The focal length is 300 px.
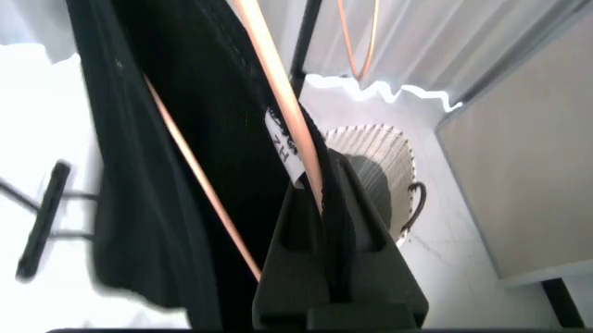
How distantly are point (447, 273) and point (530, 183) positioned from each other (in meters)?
0.483

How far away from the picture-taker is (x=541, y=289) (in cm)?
127.7

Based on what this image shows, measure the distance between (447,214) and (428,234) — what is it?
160 mm

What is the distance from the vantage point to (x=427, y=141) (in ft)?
4.986

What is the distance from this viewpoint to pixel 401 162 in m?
0.912

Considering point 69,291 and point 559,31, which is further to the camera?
point 559,31

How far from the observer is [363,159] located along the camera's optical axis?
1.034 meters

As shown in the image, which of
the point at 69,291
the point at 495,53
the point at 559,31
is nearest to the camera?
the point at 69,291

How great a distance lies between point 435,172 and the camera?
4.718 feet

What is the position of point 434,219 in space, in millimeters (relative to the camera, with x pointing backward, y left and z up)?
(-1315, -620, -238)

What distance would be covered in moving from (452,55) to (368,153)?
881 mm

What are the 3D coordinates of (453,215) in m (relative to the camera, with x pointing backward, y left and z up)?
(-1.349, -0.726, -0.228)

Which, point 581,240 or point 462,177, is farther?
point 462,177

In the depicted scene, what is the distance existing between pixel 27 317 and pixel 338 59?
150.9 cm

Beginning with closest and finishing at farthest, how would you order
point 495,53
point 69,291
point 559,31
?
1. point 69,291
2. point 559,31
3. point 495,53

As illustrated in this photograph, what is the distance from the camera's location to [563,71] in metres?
1.065

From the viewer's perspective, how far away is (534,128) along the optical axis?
115.4cm

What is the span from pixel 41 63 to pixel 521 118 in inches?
79.58

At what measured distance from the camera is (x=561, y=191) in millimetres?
1061

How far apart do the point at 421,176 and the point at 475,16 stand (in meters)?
0.743

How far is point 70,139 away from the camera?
1145mm

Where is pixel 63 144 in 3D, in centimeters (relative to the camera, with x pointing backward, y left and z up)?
(-112.9, 88.2, 8.2)

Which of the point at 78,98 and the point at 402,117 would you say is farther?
the point at 402,117
